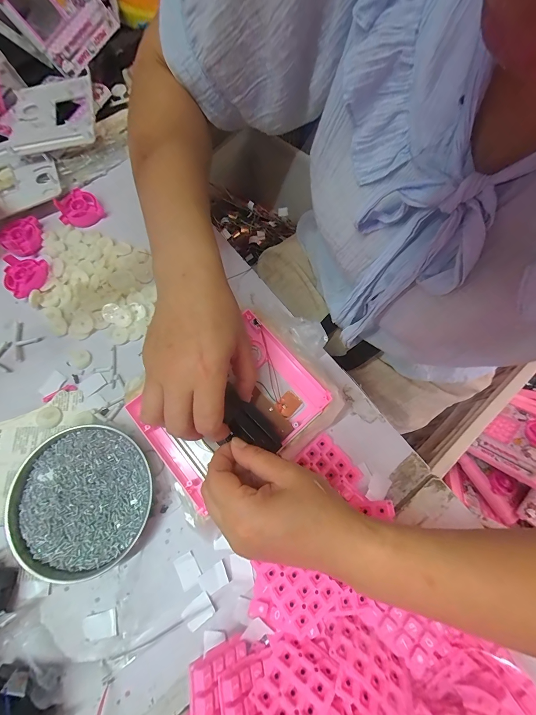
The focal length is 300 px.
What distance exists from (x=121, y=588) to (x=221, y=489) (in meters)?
0.18

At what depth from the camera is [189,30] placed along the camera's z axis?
0.777ft

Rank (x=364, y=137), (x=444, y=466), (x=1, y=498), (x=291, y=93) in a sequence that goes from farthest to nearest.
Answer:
(x=444, y=466)
(x=1, y=498)
(x=291, y=93)
(x=364, y=137)

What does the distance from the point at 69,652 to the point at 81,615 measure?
0.03 metres

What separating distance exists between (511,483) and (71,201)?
0.88 m

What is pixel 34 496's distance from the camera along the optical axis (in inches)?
11.67

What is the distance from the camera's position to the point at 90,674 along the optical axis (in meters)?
0.27

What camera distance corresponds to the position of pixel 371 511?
281 millimetres

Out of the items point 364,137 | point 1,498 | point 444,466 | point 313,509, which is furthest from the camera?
point 444,466

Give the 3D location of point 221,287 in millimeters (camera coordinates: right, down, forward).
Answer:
(-35, -54, 229)

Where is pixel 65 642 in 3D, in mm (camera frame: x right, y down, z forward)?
(-186, 262, 277)

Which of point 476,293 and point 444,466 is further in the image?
point 444,466

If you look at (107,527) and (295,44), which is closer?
(295,44)

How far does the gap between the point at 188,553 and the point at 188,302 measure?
0.812 feet

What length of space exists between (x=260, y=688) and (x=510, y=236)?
0.37 m

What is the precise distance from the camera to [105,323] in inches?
14.45

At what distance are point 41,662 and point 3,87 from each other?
0.73 meters

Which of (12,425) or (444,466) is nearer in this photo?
(12,425)

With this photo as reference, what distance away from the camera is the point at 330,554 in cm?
19.7

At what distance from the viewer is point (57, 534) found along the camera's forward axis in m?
0.29

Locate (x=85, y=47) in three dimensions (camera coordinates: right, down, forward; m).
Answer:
(-0.291, -0.494, 0.480)

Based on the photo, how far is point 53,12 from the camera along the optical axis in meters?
0.43

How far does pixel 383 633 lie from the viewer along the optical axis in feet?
0.82
